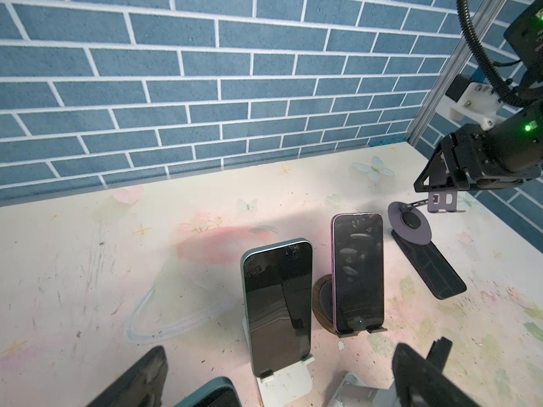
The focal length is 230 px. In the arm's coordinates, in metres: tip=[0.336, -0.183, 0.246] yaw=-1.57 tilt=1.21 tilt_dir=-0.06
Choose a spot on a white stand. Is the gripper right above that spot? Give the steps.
White stand: at (287, 385)
Spot straight below the gripper: (247, 405)
Offset right in the picture ≈ 0.047 m
Offset up in the picture ≈ 0.019 m
Picture right, in the arm's axes = (cos(yaw), sin(yaw)) = (cos(-1.57), sin(-1.57)) = (0.001, -1.000)
Picture up, in the arm's axes = (-sin(yaw), cos(yaw)) = (1.000, 0.001)
Move = offset right × picture right + offset up × picture up = 0.047 × (0.001, -1.000) + 0.019 × (1.000, 0.001) = (0.019, -0.047) m
Goal = tip + move = (0.336, -0.183) + (0.019, -0.047) = (0.355, -0.230) m
Length of the move = √(0.019² + (-0.047)²) = 0.051 m
Lined up (within 0.02 m)? 0.051 ≥ 0.02, so no
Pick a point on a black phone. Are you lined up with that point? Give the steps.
Black phone: at (441, 278)
Spot straight below the gripper: (247, 405)
Offset right in the picture ≈ 0.333 m
Offset up in the picture ≈ 0.174 m
Picture right, in the arm's axes = (cos(yaw), sin(yaw)) = (cos(-1.57), sin(-1.57)) = (0.001, -1.000)
Picture up, in the arm's axes = (-sin(yaw), cos(yaw)) = (1.000, 0.001)
Move = offset right × picture right + offset up × picture up = 0.333 × (0.001, -1.000) + 0.174 × (1.000, 0.001) = (0.174, -0.333) m
Goal = tip + move = (0.336, -0.183) + (0.174, -0.333) = (0.510, -0.516) m
Length of the move = √(0.174² + (-0.333)²) = 0.376 m
Lined up (within 0.02 m)? 0.376 ≥ 0.02, so no
